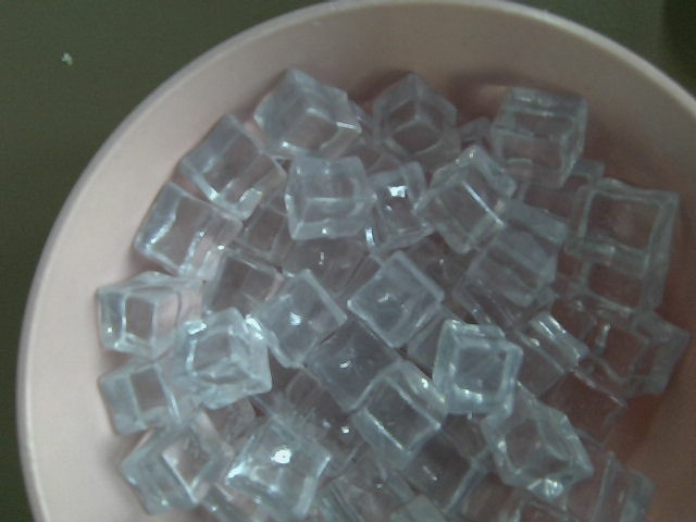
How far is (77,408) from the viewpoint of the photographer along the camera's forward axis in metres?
0.145

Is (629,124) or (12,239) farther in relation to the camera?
(12,239)

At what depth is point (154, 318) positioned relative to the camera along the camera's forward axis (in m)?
0.151

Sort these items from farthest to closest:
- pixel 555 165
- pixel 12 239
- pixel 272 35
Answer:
pixel 12 239, pixel 555 165, pixel 272 35

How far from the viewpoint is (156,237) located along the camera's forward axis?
0.522ft

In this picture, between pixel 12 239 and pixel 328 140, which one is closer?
pixel 328 140

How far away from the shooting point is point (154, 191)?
0.155 metres

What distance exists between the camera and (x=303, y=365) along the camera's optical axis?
0.167 meters

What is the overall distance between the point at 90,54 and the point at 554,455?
26.5 centimetres

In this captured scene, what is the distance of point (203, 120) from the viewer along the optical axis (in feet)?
0.484

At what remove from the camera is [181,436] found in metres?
0.156

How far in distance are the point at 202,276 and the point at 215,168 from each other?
0.036 metres

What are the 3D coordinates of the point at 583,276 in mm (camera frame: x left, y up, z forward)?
(-76, -6, 163)

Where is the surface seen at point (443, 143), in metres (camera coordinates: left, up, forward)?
(-0.030, 0.038, 0.162)

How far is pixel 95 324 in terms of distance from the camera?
0.150 metres

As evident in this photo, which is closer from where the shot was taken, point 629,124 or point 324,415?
point 629,124

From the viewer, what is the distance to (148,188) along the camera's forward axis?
152 mm

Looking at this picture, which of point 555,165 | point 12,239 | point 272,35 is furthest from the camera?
point 12,239

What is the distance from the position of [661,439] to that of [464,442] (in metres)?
0.062

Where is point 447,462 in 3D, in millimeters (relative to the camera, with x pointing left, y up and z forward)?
(-32, -67, 165)

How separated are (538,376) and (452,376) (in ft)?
0.096

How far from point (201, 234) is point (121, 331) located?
38 mm

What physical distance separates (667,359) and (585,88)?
0.089 metres
